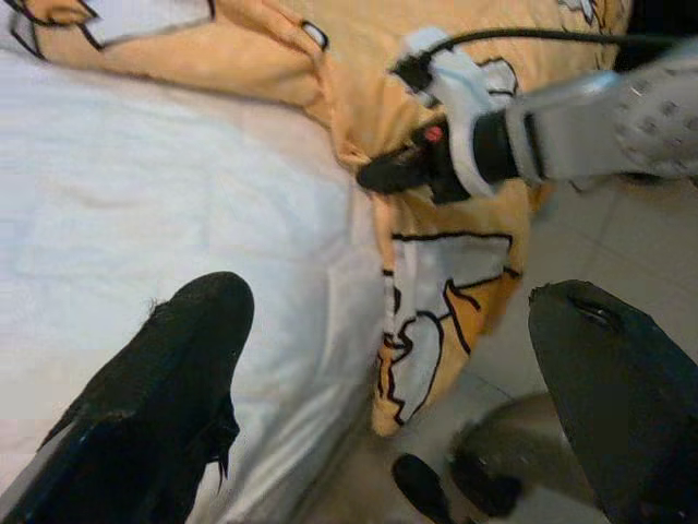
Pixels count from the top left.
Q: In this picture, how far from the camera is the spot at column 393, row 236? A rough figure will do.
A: 38 centimetres
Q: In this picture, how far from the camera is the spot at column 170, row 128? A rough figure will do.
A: 38 centimetres
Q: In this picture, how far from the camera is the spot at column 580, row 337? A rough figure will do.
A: 8 centimetres
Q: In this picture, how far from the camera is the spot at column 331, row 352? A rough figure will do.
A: 34 centimetres
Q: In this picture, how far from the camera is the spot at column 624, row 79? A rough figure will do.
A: 21 centimetres
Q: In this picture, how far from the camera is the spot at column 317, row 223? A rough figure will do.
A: 36 centimetres
